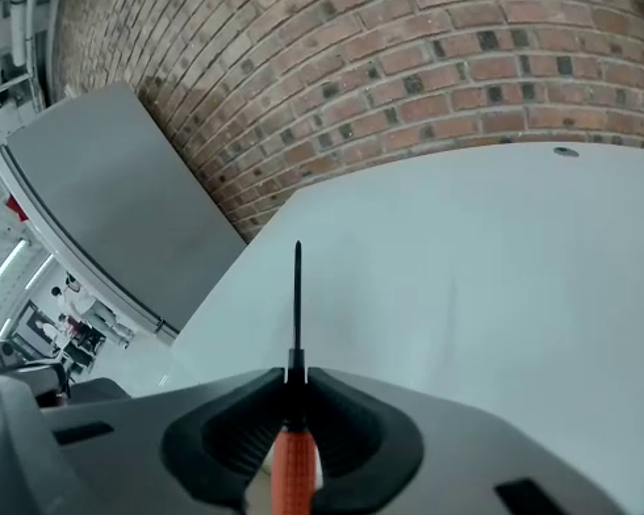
Does the gap between the lens and the point at (218, 310) exceed 0.49 m?
=> No.
At what distance from the camera does the point at (185, 306) appear? Reply in plain English.
=> Roughly 0.619 m from the viewpoint.
From where this photo was taken, how far away is the point at (118, 335)? Reply in plain English.
=> It's 1.871 m away.
I want to know how far the point at (185, 306) is from the point at (218, 310). Reply in plain English.
=> Looks like 0.423 m.
How do the point at (210, 195) and the point at (363, 302) compare, which is closer to the camera? Reply in plain English.
=> Should be the point at (363, 302).
